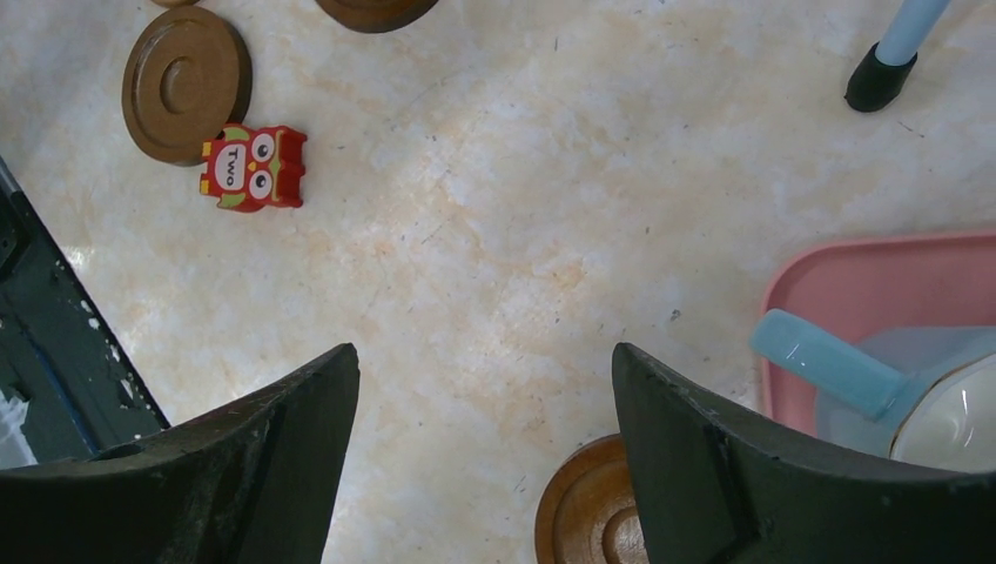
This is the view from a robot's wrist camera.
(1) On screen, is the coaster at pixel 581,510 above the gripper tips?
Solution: nope
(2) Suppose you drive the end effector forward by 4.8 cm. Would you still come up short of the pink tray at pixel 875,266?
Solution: yep
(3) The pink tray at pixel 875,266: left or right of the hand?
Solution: right
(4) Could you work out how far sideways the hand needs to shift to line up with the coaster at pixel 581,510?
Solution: 4.6 cm right
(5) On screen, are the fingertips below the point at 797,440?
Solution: nope
